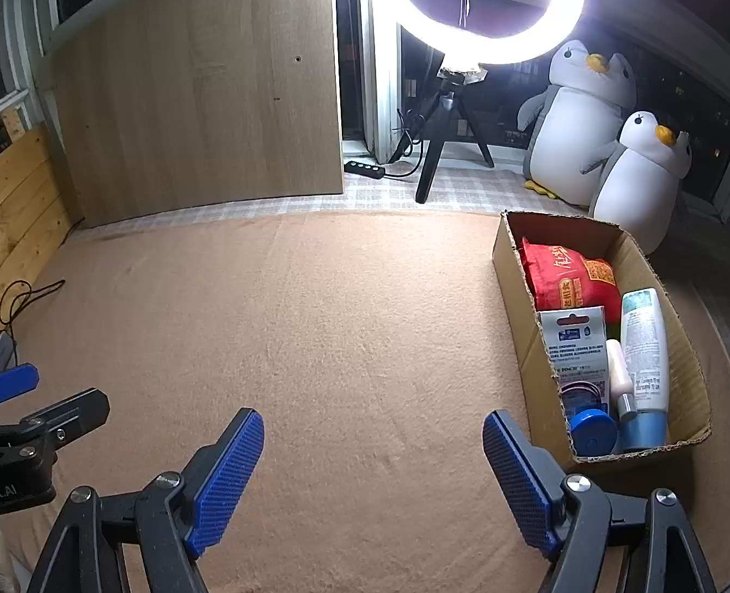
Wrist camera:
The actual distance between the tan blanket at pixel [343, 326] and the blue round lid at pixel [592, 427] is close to 0.234 m.
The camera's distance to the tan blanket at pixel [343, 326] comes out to 0.317 m.
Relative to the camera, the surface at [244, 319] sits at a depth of 0.331 m.
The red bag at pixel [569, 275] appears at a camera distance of 0.268 m.
